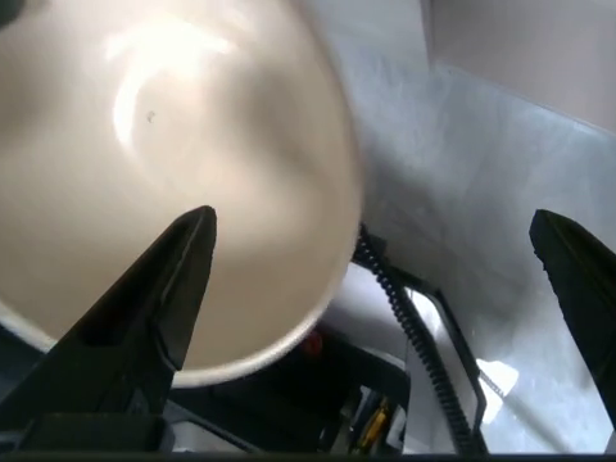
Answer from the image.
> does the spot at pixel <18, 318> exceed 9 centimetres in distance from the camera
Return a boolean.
True
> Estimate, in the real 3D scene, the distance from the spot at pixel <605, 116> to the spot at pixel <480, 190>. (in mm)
About 211 millimetres
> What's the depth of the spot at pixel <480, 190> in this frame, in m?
About 0.684 metres
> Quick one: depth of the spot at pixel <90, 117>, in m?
About 0.156 metres
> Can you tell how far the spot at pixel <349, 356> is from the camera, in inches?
About 22.0 inches
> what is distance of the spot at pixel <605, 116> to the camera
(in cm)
About 52.2 centimetres
